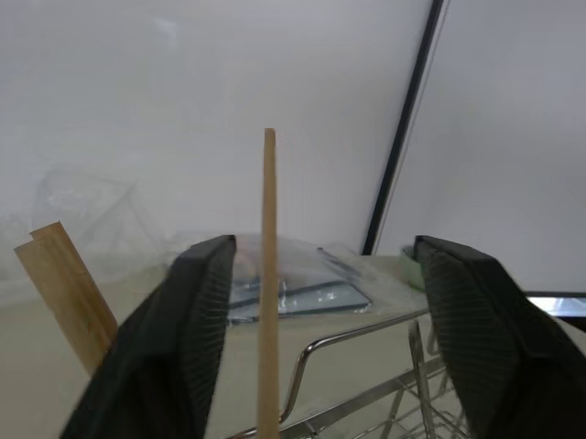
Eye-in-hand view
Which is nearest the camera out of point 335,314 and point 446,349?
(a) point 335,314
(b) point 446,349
b
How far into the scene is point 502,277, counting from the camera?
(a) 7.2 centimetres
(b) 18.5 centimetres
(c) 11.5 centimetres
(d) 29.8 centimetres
a
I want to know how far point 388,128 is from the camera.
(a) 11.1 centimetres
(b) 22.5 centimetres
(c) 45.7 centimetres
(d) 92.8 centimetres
d
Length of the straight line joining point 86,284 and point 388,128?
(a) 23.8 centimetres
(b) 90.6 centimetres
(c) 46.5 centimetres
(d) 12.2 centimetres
b
